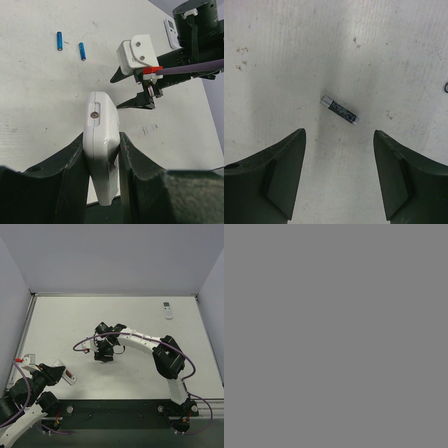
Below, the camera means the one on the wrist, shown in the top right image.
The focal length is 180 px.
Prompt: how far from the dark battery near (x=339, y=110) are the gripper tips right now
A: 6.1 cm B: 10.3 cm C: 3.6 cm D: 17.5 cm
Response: C: 3.6 cm

